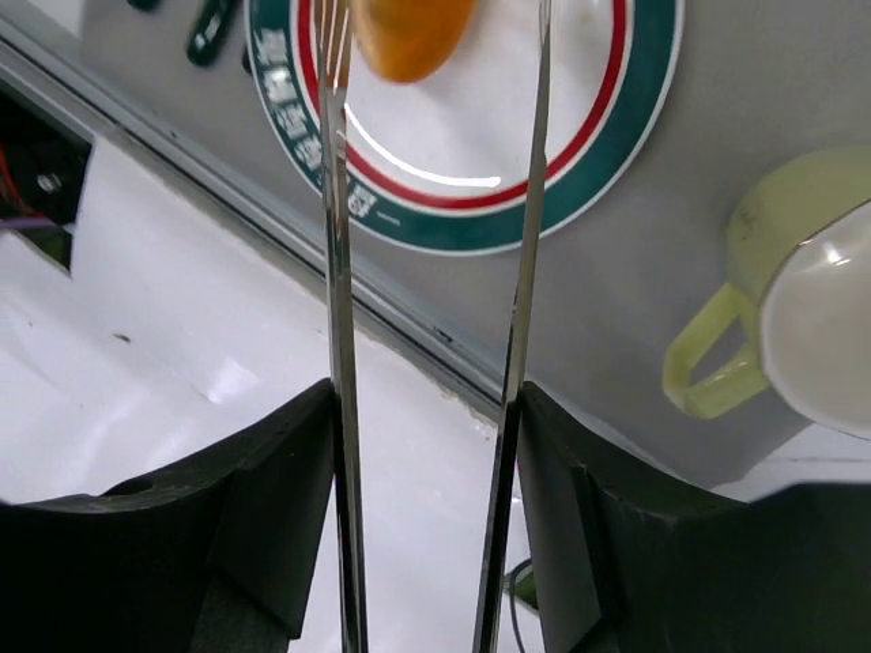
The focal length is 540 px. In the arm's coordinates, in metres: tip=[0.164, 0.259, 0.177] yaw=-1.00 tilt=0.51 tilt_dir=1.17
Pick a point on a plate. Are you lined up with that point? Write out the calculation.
Plate: pixel (440, 143)
Spot straight below the gripper: (522, 244)
Gap right in the picture ≈ -0.047 m
Gap up in the picture ≈ 0.046 m
Picture right, in the arm's axes = (cos(yaw), sin(yaw)) = (cos(-1.00), sin(-1.00)) = (0.540, -0.841)
Picture up, in the arm's axes = (-sin(yaw), cos(yaw)) = (0.841, 0.540)
Move = gap right · picture right + gap up · picture up = -0.047 · (0.540, -0.841) + 0.046 · (0.841, 0.540) = (0.013, 0.064) m
New position = tip + move = (0.164, 0.259) + (0.013, 0.064) = (0.177, 0.323) m
Length of the move = √(0.013² + 0.064²) = 0.065 m
Lined up (within 0.02 m)? 0.065 ≥ 0.02, so no
